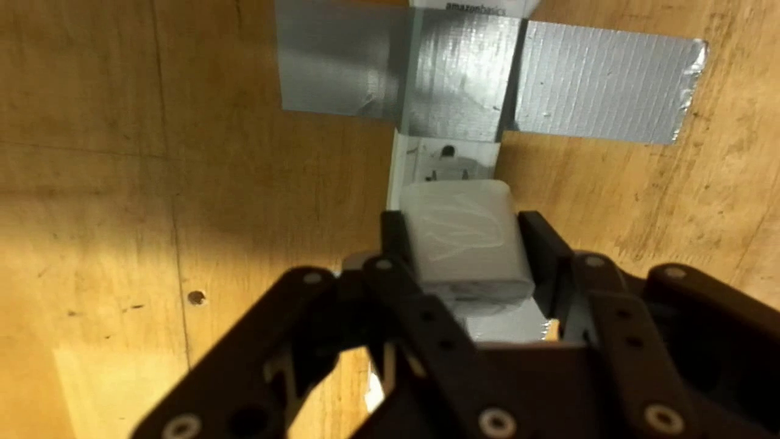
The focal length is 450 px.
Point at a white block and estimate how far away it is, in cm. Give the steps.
Location: (462, 228)
Opposite edges: (451, 179), (483, 316)
Span in the image = sqrt((483 - 451)**2 + (316 - 179)**2) = 141 px
Physical span ~ 5.2 cm
Depth = focal length * physical span / span in the image = 450 * 5.2 / 141 = 16.6 cm
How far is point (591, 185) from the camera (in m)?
0.226
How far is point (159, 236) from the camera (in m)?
0.230
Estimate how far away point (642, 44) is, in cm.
19.7
